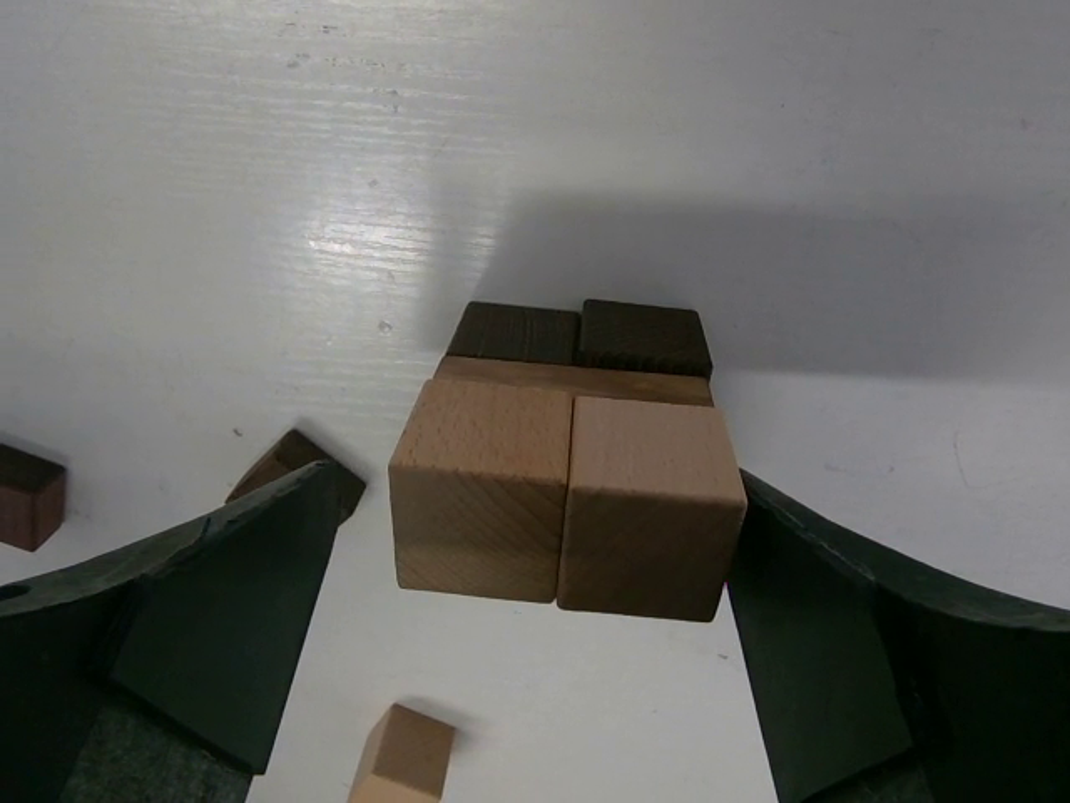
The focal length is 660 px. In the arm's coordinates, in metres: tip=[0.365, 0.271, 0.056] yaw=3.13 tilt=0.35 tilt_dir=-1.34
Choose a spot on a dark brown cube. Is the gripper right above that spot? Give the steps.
Dark brown cube: at (30, 480)
Spot straight below the gripper: (524, 479)
Error right in the image ≈ -0.163 m
Error up in the image ≈ -0.034 m
Image right, in the arm's axes = (cos(yaw), sin(yaw)) = (cos(3.13), sin(3.13)) = (-1.000, 0.012)
Image up, in the arm's axes = (-sin(yaw), cos(yaw)) = (-0.012, -1.000)
Move = error right · image right + error up · image up = -0.163 · (-1.000, 0.012) + (-0.034) · (-0.012, -1.000) = (0.163, 0.032) m
Goal = tip + move = (0.365, 0.271) + (0.163, 0.032) = (0.528, 0.303) m
Length of the move = √(0.163² + 0.032²) = 0.166 m
Lined up (within 0.02 m)? 0.166 ≥ 0.02, so no
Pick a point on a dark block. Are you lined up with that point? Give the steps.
Dark block: at (622, 335)
Spot straight below the gripper: (524, 479)
Error right in the image ≈ 0.021 m
Error up in the image ≈ 0.026 m
Image right, in the arm's axes = (cos(yaw), sin(yaw)) = (cos(3.13), sin(3.13)) = (-1.000, 0.012)
Image up, in the arm's axes = (-sin(yaw), cos(yaw)) = (-0.012, -1.000)
Move = error right · image right + error up · image up = 0.021 · (-1.000, 0.012) + 0.026 · (-0.012, -1.000) = (-0.021, -0.026) m
Goal = tip + move = (0.365, 0.271) + (-0.021, -0.026) = (0.344, 0.245) m
Length of the move = √((-0.021)² + (-0.026)²) = 0.033 m
Lined up (within 0.02 m)? 0.033 ≥ 0.02, so no
